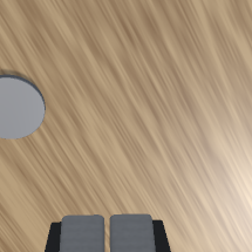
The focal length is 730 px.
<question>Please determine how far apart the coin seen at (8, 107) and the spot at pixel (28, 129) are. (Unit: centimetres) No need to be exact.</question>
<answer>1</answer>
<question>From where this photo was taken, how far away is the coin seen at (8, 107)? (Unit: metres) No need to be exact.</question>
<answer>0.22</answer>
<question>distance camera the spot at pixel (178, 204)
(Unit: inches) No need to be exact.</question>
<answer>10</answer>
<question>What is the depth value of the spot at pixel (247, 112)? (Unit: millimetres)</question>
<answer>229</answer>
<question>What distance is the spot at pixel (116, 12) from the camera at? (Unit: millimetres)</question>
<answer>210</answer>
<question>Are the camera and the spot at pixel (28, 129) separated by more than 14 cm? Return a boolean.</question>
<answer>True</answer>
